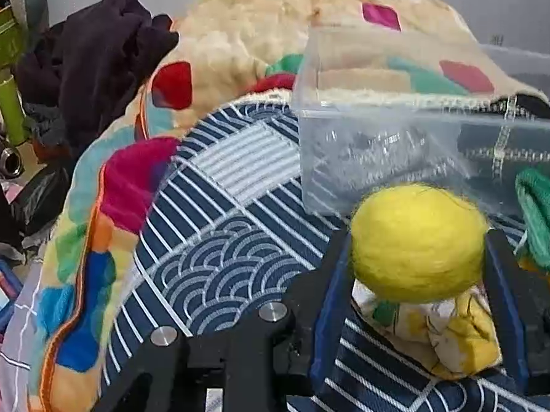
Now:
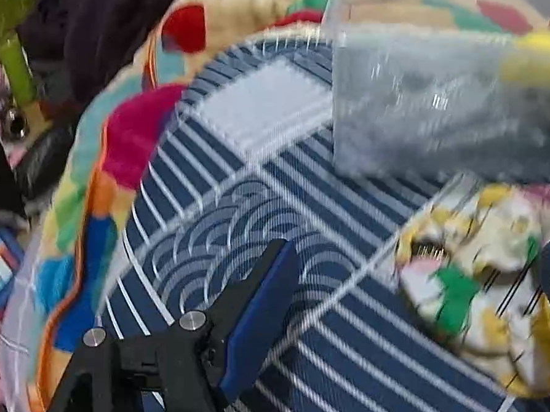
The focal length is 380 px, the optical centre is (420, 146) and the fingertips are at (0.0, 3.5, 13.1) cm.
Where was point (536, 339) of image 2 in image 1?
[450, 331]
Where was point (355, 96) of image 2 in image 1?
[317, 154]
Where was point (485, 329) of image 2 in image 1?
[410, 323]
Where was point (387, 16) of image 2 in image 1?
[352, 81]
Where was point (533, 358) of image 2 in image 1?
[448, 346]
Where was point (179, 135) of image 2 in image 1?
[177, 181]
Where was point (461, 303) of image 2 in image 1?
[393, 303]
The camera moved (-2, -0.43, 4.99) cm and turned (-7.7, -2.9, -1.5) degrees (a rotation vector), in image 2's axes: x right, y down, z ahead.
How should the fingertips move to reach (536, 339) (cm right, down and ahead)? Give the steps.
In image 1: (450, 331)
Lens distortion: too large to triangulate
Depth by eye ≈ 11.3 cm
Right of the camera ≈ 3.9 cm
Down from the camera ≈ 6.6 cm
From the fingertips = (right, down, depth) - fingertips = (3.9, 6.6, 11.3) - (0.0, 3.5, 13.1) = (3.9, 3.1, -1.8) cm
Between the fingers? no
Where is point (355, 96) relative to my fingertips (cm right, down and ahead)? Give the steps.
In image 1: (317, 154)
Lens distortion: too large to triangulate
Depth by eye ≈ 14.9 cm
Right of the camera = (x - centre x) · depth / focal length = (355 - 420) · 14.9 / 380 = -2.5 cm
Down from the camera = (y - centre y) · depth / focal length = (96 - 146) · 14.9 / 380 = -2.0 cm
From the fingertips = (right, down, depth) - fingertips = (-2.5, -2.0, 14.9) - (0.0, 3.5, 13.1) = (-2.5, -5.5, 1.8) cm
Between the fingers? no
